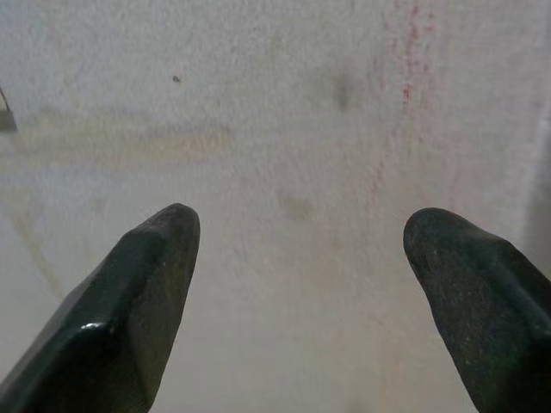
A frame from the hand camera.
- the faint yellowish stain at (120,142) distance from viewpoint (centimeters): 17.2
- closer to viewer the spot at pixel (94,150) vs the spot at pixel (448,188): spot at pixel (448,188)
- closer to camera (the spot at pixel (291,243) vs the spot at pixel (14,255)): spot at pixel (291,243)
- camera proximity the spot at pixel (198,166) vs the spot at pixel (148,237): spot at pixel (148,237)
